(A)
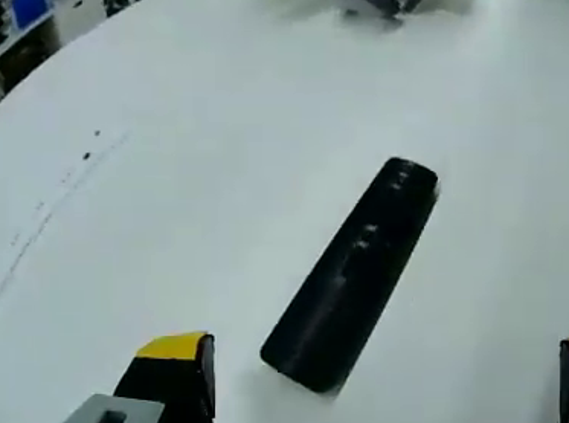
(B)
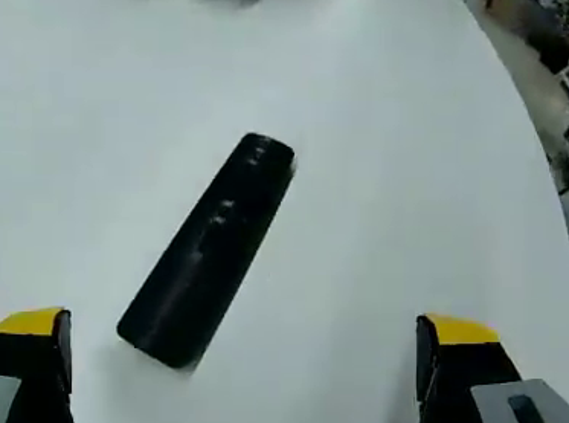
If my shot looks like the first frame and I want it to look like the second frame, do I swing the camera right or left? Right
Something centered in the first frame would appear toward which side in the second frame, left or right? Left
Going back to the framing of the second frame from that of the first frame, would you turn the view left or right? Right
